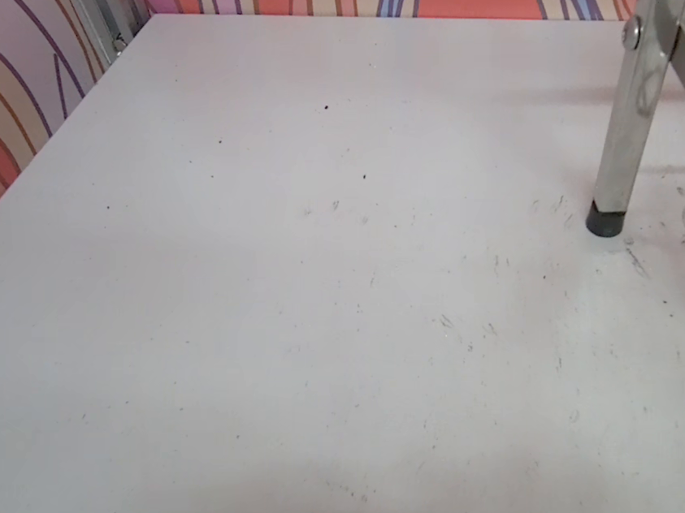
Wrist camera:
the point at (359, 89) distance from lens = 33.7 cm.
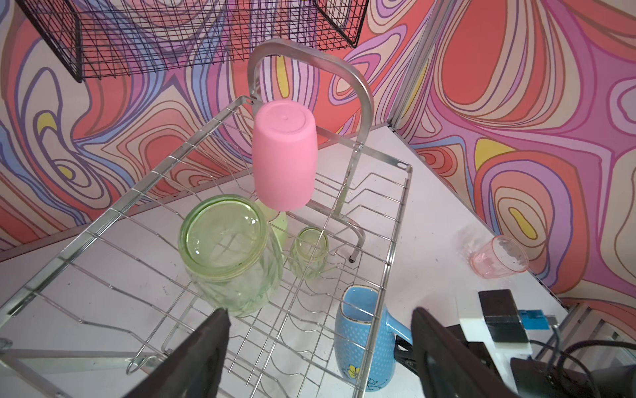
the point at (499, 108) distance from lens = 57.8 cm.
